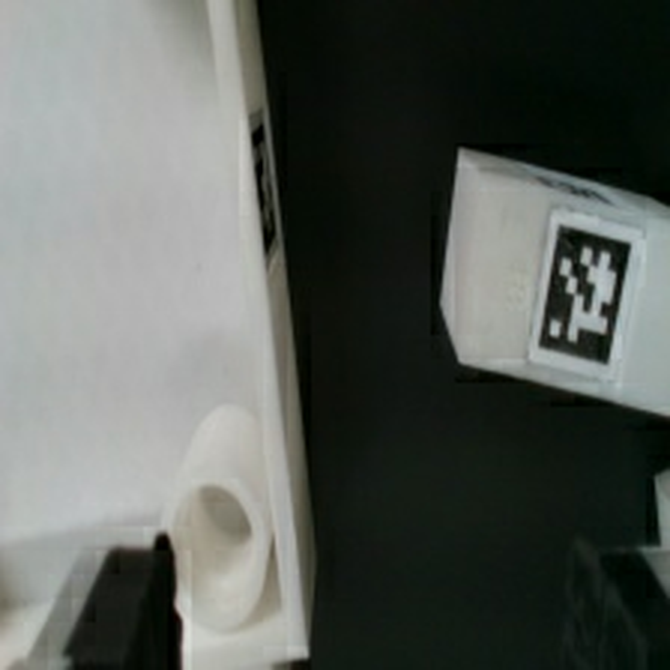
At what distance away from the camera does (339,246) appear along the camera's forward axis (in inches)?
6.19

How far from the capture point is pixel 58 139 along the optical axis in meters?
0.150

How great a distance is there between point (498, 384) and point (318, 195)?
0.072 m

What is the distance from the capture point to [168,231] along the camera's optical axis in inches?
6.07

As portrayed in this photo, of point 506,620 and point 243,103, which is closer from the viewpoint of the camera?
point 243,103

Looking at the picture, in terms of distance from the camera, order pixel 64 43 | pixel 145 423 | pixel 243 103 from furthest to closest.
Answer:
pixel 145 423 → pixel 64 43 → pixel 243 103

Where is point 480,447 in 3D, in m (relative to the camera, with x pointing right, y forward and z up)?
(0.050, 0.169, -0.024)

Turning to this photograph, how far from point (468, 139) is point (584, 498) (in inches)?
3.40

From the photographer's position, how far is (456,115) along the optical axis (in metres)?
0.149

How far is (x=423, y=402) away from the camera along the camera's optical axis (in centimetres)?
16.7

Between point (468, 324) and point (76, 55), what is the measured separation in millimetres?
125

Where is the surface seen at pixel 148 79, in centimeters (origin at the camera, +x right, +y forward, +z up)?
(-5.9, 14.5, 4.3)

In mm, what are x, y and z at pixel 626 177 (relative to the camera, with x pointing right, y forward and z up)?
(92, 152, 27)

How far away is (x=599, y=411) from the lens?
16.6 centimetres

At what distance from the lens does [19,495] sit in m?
0.173

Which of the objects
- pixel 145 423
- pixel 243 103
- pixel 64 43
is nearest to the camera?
pixel 243 103

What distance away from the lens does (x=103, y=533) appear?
175 mm

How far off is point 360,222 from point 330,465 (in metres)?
0.051

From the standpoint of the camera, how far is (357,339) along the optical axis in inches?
6.42

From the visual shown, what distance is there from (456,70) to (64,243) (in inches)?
5.13

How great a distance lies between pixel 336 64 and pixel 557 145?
0.234 feet
